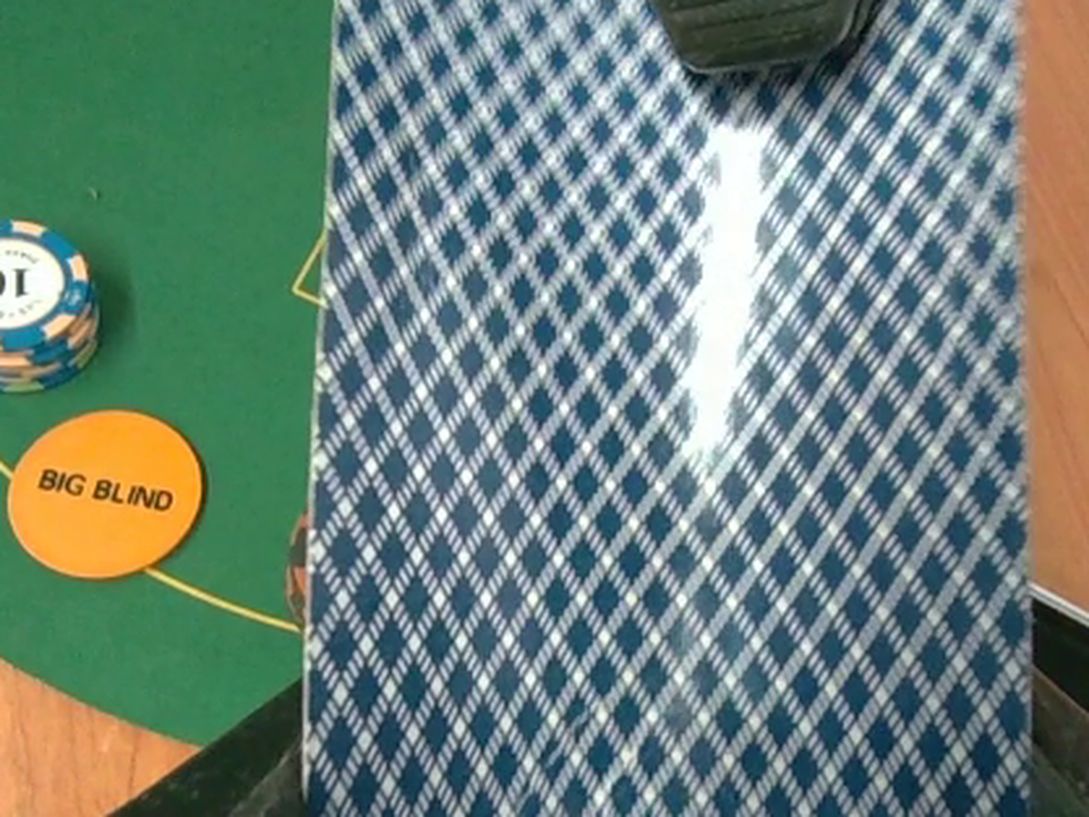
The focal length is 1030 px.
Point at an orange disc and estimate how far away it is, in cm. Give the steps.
Location: (110, 486)
Opposite edges: (105, 411), (105, 578)
Size in pixels = 578 - 411 = 167 px
Physical size ≈ 4.8 cm
Depth = focal length × physical size / size in pixels = 1030 × 4.8 / 167 = 29.6 cm
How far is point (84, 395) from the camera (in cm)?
29.9
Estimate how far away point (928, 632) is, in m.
0.075
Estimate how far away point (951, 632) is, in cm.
7.5
